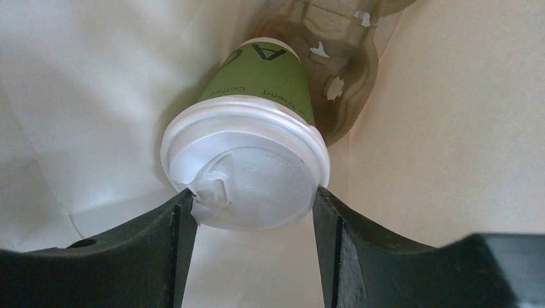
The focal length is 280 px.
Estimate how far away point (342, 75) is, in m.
0.217
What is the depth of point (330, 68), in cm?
21.6
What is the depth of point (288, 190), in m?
0.137
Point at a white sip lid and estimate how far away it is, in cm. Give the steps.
Pixel: (245, 154)
Opposite edges: (162, 162), (329, 162)
Size in the image = 329 - 162 = 167 px
Real size: about 8.2 cm
Depth = focal length * real size / size in the image = 280 * 8.2 / 167 = 13.7 cm
